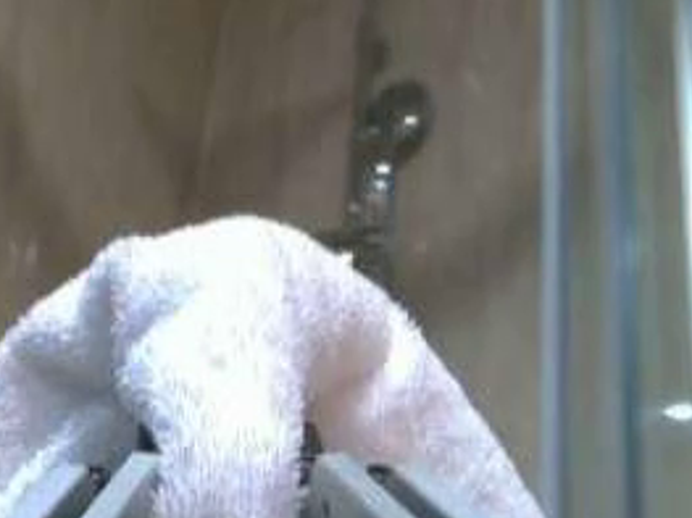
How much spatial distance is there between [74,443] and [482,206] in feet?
3.534

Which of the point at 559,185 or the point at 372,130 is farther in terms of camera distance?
the point at 372,130

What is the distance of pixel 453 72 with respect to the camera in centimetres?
134.0

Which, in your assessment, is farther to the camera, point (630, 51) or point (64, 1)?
point (64, 1)

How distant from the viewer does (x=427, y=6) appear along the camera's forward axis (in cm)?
140.8

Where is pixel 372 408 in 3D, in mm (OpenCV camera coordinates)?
(5, 28, 223)

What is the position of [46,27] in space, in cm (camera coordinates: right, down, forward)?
(-46.7, -27.1, 126.8)

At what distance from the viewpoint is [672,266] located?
999 mm

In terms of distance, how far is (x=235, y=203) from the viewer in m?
1.485

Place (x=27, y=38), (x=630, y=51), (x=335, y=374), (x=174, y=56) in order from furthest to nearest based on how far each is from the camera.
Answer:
(x=174, y=56), (x=27, y=38), (x=630, y=51), (x=335, y=374)

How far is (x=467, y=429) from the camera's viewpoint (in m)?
0.228

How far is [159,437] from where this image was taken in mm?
185

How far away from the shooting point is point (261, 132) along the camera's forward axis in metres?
1.508

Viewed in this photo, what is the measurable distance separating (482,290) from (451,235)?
0.262 ft

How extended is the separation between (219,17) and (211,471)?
1.550 m

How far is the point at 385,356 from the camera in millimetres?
227

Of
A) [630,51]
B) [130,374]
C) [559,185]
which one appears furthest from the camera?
[630,51]

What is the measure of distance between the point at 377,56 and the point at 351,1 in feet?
0.394

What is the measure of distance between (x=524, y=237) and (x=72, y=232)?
661 mm

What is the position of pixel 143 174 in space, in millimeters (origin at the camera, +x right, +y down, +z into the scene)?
(-348, -108, 1436)

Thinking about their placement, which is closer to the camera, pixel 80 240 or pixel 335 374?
pixel 335 374

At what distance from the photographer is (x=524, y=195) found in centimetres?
122.4

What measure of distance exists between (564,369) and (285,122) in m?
0.894
